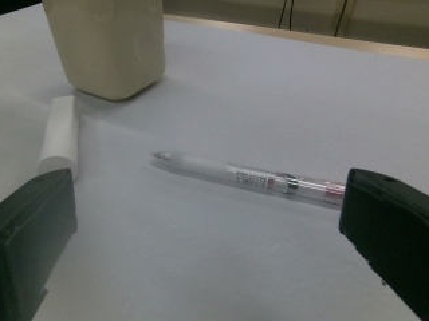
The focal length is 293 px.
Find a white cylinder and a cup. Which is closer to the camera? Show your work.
White cylinder: pixel (59, 137), depth ≈ 19.3 cm
Cup: pixel (103, 43), depth ≈ 22.9 cm
Comparison: 19.3 < 22.9
Answer: white cylinder
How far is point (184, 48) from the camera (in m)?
0.364
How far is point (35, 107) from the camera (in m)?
0.269
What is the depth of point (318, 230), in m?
0.156
